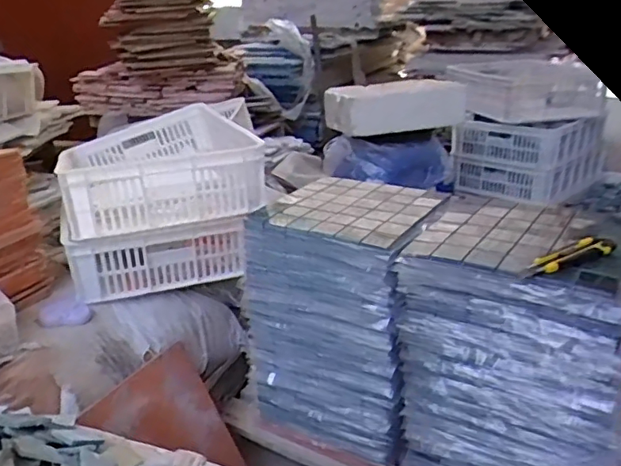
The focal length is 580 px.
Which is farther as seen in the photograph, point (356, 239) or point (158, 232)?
point (158, 232)

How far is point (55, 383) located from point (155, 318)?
0.29m

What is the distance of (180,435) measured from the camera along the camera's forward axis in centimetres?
120.1

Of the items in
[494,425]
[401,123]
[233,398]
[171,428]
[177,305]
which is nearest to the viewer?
[494,425]

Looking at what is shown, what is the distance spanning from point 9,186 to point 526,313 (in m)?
0.96

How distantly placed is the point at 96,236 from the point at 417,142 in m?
1.35

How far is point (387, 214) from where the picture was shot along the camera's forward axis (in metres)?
1.16

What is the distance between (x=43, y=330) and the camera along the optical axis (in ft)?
3.63

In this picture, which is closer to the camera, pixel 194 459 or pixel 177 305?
pixel 194 459

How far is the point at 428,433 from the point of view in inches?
42.02

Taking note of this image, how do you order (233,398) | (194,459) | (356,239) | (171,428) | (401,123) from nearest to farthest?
(194,459), (356,239), (171,428), (233,398), (401,123)

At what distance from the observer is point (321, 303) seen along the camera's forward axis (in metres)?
1.13

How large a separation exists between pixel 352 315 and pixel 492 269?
0.31 meters

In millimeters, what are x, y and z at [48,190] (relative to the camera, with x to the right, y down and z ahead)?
(-846, -137, 1824)

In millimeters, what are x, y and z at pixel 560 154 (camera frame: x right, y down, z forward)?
(816, -258, 1923)

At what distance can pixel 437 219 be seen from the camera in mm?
1083

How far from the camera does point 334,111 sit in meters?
2.60

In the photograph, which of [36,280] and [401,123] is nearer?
[36,280]

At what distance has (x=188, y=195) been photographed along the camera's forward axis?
50.53 inches

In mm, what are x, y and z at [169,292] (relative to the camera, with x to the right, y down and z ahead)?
(-326, 136, 1314)

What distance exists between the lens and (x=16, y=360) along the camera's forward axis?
100.8 cm

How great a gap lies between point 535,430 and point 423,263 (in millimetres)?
316

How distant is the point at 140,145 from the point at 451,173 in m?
1.14
